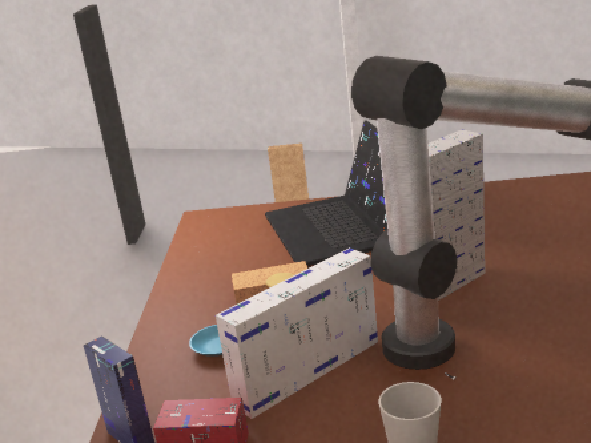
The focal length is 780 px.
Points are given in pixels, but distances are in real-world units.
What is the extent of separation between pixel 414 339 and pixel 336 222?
0.61 m

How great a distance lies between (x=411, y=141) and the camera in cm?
117.7

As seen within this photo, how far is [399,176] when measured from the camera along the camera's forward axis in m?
1.20

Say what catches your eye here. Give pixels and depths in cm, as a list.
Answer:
- box (298, 330): 127.2 cm
- cup (411, 434): 104.9 cm

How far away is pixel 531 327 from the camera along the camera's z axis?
139.5 cm

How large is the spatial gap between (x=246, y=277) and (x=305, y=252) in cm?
19.5

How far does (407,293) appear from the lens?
1290 millimetres

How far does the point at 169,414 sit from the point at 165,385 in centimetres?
20.2

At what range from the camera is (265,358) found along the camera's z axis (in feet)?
4.06

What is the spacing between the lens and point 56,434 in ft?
8.87

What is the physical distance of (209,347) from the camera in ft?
4.78

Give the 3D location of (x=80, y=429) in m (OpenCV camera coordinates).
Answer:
(-0.756, 0.731, 2.714)

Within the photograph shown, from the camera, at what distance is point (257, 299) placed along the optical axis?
124.6 cm

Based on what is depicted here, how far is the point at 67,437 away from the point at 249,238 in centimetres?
125.3

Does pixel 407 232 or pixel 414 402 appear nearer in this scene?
pixel 414 402

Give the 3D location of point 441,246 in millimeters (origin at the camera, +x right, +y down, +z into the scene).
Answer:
(237, 41, 1255)
